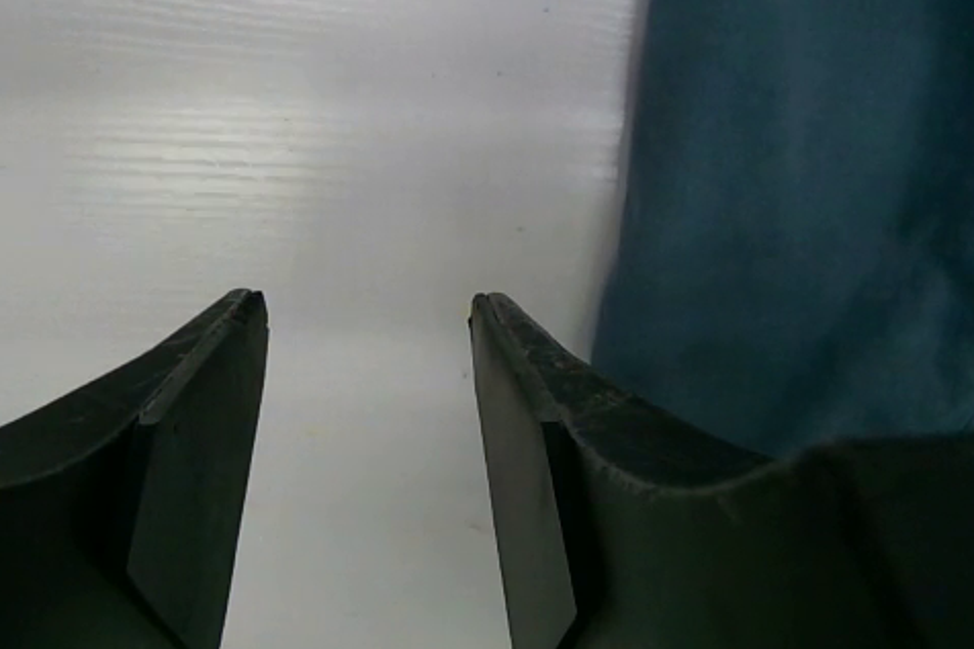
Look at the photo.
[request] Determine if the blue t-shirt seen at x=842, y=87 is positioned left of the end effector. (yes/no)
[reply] no
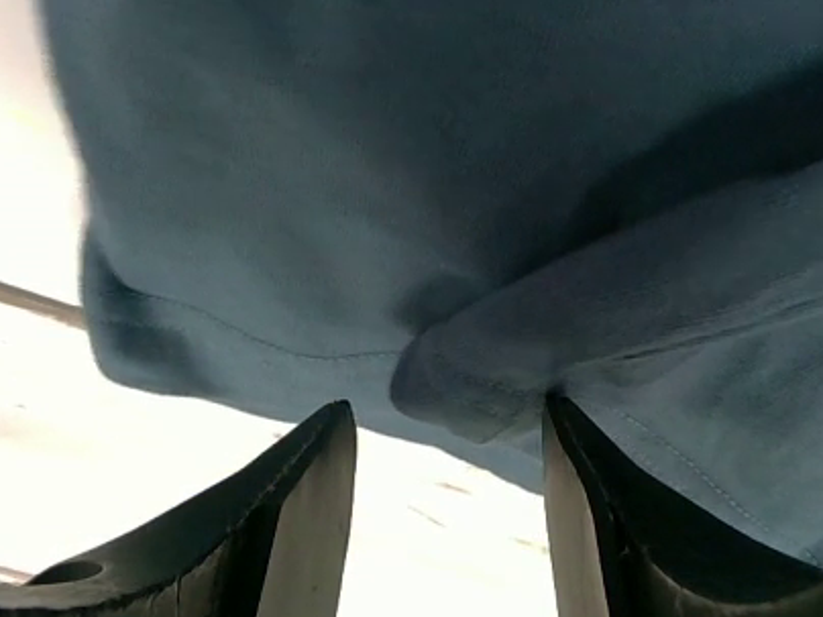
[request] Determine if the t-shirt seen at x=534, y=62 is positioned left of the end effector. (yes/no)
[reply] no
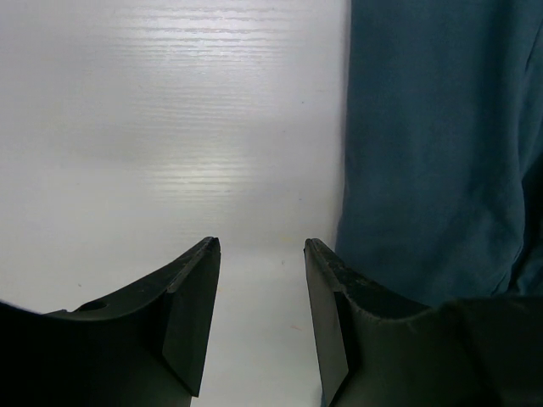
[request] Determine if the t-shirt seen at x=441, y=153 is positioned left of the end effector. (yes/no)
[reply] no
